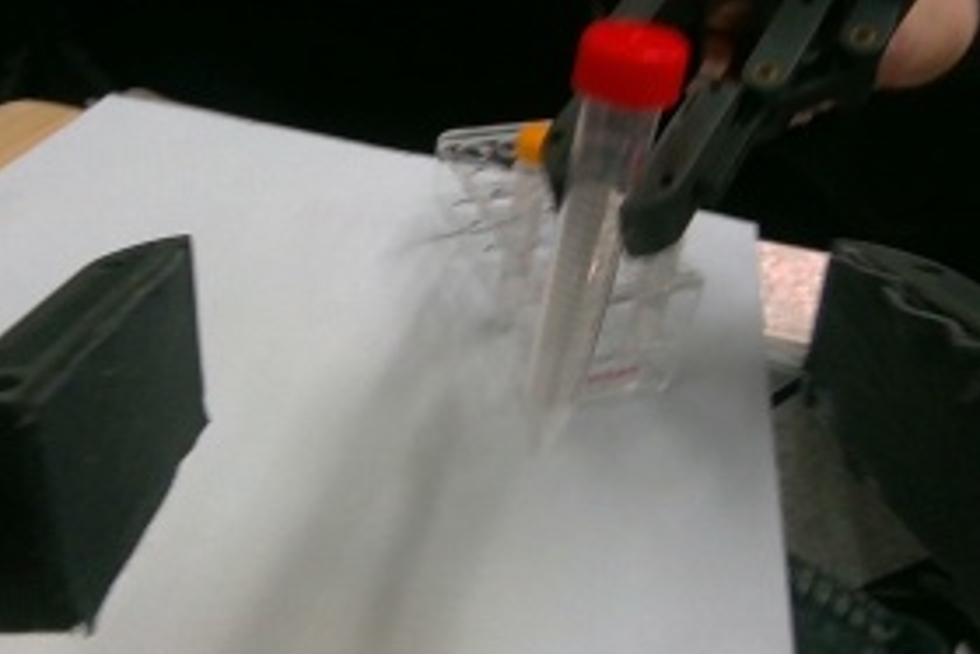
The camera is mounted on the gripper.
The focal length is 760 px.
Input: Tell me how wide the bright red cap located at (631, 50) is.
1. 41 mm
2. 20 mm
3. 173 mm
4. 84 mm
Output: 2
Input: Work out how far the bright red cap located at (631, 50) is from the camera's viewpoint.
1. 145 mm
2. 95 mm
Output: 1
